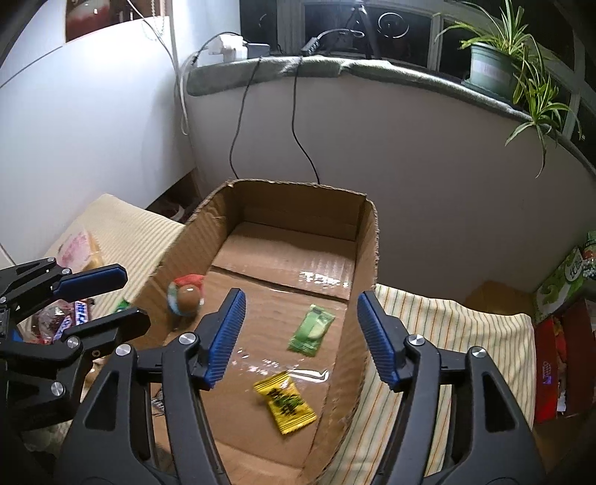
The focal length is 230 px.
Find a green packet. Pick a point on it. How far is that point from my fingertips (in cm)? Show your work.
Where the fingertips would meet: pixel (301, 298), depth ≈ 12.9 cm
Green packet: pixel (312, 330), depth ≈ 18.8 cm
Forward = object depth − fingertip depth = 18.8 − 12.9 = 5.9 cm
Right of the fingertips ≈ 1.0 cm
Down from the fingertips ≈ 4.6 cm
Distance = √(forward² + right² + down²) = √(5.9² + 1.0² + 4.6²) = 7.5 cm
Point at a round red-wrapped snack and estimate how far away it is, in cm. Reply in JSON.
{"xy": [186, 297], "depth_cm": 18.9}
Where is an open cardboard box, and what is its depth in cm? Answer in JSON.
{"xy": [298, 209], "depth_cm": 26.1}
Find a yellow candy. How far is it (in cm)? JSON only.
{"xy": [285, 401], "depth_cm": 13.5}
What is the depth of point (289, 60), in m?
0.359
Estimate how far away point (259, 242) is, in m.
0.264
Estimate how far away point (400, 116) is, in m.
0.352
